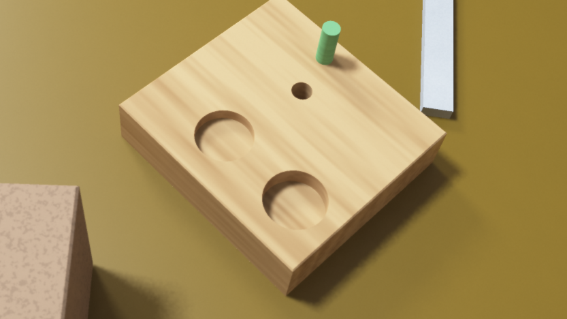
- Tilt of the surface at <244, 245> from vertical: 0 degrees
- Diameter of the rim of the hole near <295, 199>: 1 in
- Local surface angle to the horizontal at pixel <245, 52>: 0 degrees
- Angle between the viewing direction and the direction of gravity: 32 degrees
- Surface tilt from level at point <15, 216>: 0 degrees
